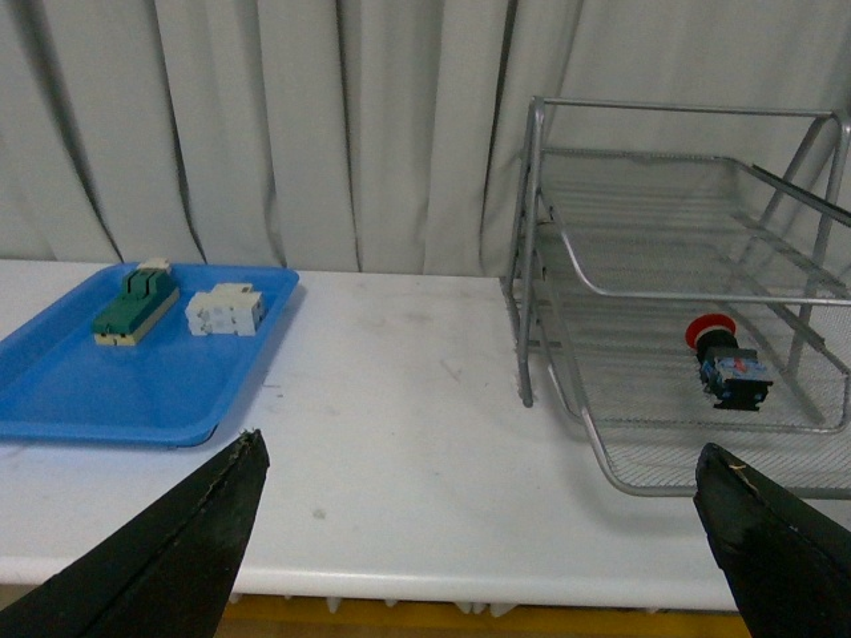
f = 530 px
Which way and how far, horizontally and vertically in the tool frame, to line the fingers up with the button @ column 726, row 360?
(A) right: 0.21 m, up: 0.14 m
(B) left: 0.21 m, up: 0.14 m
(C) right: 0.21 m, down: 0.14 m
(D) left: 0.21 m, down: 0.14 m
C
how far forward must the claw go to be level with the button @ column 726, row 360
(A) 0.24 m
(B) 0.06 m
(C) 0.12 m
A
